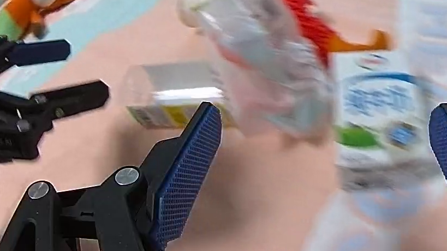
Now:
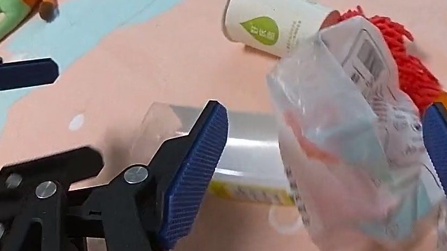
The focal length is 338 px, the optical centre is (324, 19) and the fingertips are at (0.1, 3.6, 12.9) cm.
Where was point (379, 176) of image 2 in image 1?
[276, 77]
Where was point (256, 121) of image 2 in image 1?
[201, 66]
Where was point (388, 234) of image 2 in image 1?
[293, 126]
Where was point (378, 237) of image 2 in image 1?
[285, 128]
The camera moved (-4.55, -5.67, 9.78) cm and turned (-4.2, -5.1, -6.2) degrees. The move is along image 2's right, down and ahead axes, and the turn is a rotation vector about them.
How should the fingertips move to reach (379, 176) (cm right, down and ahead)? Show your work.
Same point in image 1: (276, 77)
Lens distortion: too large to triangulate
Depth by eye ≈ 15.5 cm
Right of the camera ≈ 2.7 cm
Down from the camera ≈ 7.9 cm
Offset = (right, down, depth) - fingertips = (2.7, 7.9, 15.5) - (0.1, 3.6, 12.9) = (2.6, 4.3, 2.6) cm
Between the fingers? no
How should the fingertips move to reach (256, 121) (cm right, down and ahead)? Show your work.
Same point in image 1: (201, 66)
Lens distortion: small
Corrected for the turn = (201, 66) rotated by (4.2, 5.1, 6.2) degrees = (232, 29)
Disparity in y = 29 - 121 = -92 px
Pixels from centre = 29 - 19 = 10 px
Depth = (focal length × move down - pixels from centre × move ahead) / disparity = (338 × (-5.67) - 10 × 9.78) / (-92) = (-1916.46 - 97.8) / (-92) = -2014.26 / (-92) = 21.9 cm
Right of the camera ≈ -4.7 cm
Down from the camera ≈ 7.0 cm
Offset = (right, down, depth) - fingertips = (-4.7, 7.0, 21.9) - (0.1, 3.6, 12.9) = (-4.8, 3.4, 9.0) cm
Between the fingers? no
